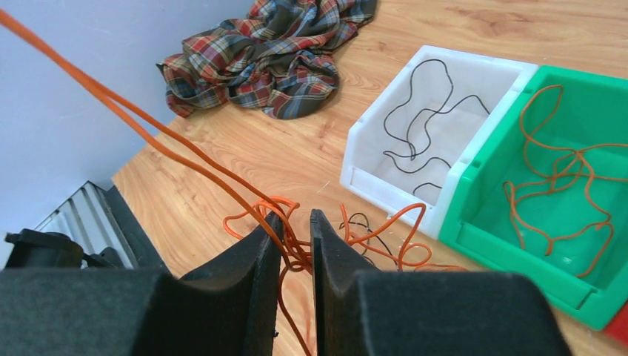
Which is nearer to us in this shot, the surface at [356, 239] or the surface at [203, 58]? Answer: the surface at [356, 239]
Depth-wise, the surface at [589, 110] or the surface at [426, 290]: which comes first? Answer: the surface at [426, 290]
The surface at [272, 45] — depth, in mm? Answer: 502 mm
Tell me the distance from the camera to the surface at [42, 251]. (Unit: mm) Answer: 317 mm
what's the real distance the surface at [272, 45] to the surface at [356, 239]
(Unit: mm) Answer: 337 mm
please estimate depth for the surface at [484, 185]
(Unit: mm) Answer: 280 mm
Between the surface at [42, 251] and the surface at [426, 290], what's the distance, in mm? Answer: 405 mm
